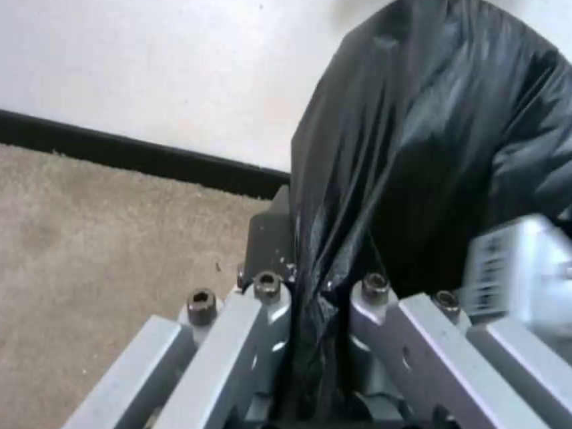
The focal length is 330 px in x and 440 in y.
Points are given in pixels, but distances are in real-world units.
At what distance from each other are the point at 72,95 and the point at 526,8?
27.50 inches

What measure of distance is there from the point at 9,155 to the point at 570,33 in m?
0.913

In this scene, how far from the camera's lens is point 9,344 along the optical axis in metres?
0.404

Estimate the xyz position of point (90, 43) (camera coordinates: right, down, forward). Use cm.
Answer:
(-29.5, -19.4, 47.5)

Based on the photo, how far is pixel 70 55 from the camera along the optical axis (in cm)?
48.4

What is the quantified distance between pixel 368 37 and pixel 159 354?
11.3cm

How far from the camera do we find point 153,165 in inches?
23.42

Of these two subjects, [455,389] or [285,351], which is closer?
[455,389]

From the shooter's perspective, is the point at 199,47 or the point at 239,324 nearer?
the point at 239,324

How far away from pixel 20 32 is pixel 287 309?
0.584 m

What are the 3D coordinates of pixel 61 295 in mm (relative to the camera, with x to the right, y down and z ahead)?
(-322, 87, 450)

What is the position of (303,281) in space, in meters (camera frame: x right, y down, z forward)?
(0.005, 0.016, 0.103)

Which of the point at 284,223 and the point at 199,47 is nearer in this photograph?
the point at 284,223

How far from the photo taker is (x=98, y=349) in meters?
0.425

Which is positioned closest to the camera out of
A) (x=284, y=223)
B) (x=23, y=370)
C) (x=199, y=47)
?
(x=284, y=223)

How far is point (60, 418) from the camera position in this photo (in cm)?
37.6

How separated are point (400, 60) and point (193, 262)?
1.512 feet

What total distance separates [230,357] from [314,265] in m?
0.040

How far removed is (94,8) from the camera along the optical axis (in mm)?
449

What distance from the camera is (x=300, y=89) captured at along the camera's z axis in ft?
1.737

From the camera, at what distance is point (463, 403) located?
0.063 meters

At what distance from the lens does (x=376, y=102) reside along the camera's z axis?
117mm

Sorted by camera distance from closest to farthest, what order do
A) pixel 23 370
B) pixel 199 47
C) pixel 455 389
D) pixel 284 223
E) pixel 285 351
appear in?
pixel 455 389 < pixel 285 351 < pixel 284 223 < pixel 23 370 < pixel 199 47
